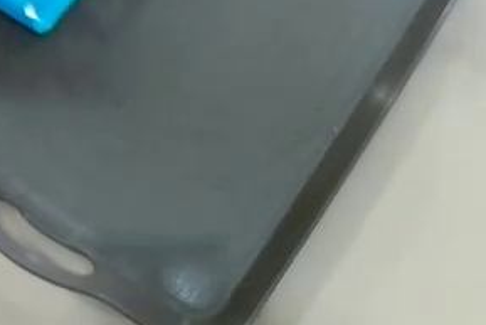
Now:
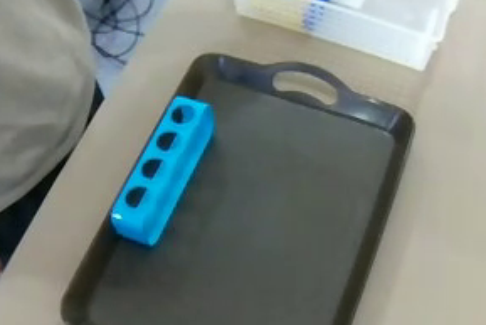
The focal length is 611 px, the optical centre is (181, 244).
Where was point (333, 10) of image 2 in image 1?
out of view
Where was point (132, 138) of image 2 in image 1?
out of view
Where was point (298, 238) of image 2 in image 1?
[269, 66]
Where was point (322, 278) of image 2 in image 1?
[290, 137]
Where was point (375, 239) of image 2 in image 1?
[387, 101]
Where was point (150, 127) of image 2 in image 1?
out of view
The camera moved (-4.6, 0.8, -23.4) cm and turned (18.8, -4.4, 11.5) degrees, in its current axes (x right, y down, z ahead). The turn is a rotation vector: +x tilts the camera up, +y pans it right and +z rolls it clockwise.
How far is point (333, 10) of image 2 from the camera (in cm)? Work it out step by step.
Same point in image 1: out of view, so can't triangulate
Estimated depth ≈ 70.9 cm
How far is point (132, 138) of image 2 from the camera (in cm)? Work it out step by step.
Same point in image 1: out of view, so can't triangulate
Estimated depth ≈ 74.4 cm
